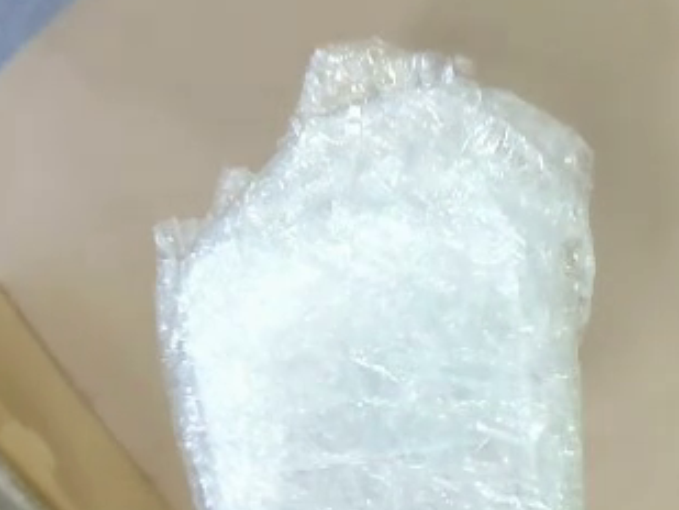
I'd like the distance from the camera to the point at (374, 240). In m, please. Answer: Somewhere near 0.102 metres.
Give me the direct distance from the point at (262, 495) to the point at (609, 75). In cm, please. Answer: approx 40.5 centimetres
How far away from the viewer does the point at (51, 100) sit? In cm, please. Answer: That's 52.5 centimetres.
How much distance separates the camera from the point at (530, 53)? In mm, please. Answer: 455 millimetres.
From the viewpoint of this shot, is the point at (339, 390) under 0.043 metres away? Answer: no
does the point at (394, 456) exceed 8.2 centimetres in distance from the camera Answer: yes
